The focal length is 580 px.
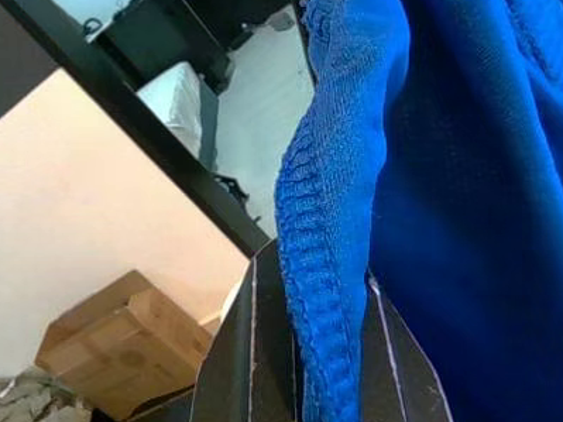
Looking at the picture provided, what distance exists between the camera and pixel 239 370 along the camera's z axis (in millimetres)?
72

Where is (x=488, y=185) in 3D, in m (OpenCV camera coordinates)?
(0.036, -0.004, 0.099)

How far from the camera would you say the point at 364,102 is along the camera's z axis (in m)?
0.077

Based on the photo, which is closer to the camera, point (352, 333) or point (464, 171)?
point (352, 333)

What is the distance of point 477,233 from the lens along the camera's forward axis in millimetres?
102

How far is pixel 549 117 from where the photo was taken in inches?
4.20

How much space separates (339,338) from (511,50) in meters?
0.058

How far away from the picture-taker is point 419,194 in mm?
104

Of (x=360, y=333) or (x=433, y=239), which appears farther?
(x=433, y=239)

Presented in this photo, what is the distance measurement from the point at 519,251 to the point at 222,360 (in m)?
0.056

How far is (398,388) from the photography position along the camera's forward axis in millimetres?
71

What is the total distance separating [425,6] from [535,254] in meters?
0.046

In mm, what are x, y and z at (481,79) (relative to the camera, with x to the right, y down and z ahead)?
(33, -22, 95)

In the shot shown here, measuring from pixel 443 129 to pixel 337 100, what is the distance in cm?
3.1

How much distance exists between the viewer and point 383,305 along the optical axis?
0.260 feet

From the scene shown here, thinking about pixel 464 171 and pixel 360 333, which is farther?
pixel 464 171

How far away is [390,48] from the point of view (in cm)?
8.2

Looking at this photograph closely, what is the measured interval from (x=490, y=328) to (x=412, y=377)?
0.127 ft

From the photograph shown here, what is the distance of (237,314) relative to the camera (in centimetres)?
8.1

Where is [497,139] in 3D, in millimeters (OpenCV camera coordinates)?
(36, -12, 97)
